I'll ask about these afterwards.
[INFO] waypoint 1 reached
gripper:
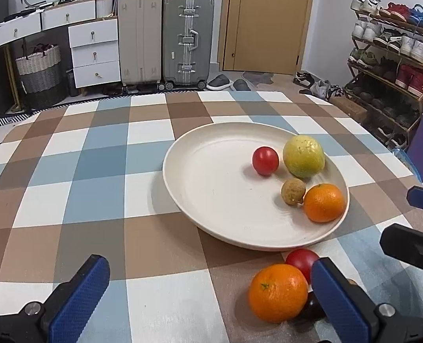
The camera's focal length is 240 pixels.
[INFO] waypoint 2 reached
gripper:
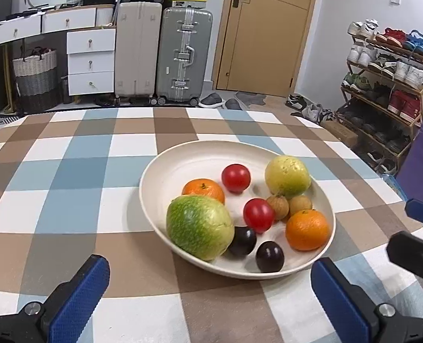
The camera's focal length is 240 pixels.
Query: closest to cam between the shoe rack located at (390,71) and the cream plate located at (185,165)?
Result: the cream plate
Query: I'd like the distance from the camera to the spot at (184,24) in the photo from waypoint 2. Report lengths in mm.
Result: 1511 mm
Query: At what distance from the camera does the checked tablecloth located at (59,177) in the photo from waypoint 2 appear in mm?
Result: 255 mm
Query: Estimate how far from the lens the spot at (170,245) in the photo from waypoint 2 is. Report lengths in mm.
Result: 170 mm
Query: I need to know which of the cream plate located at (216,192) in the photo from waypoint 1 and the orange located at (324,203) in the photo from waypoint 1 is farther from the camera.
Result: the cream plate
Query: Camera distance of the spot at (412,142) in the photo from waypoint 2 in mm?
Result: 1145 mm
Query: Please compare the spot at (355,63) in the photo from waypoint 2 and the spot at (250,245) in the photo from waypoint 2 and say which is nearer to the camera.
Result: the spot at (250,245) in the photo from waypoint 2
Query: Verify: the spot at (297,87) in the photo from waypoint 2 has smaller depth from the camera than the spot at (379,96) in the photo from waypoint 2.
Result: nope
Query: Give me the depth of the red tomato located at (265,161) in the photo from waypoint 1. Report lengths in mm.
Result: 262 mm
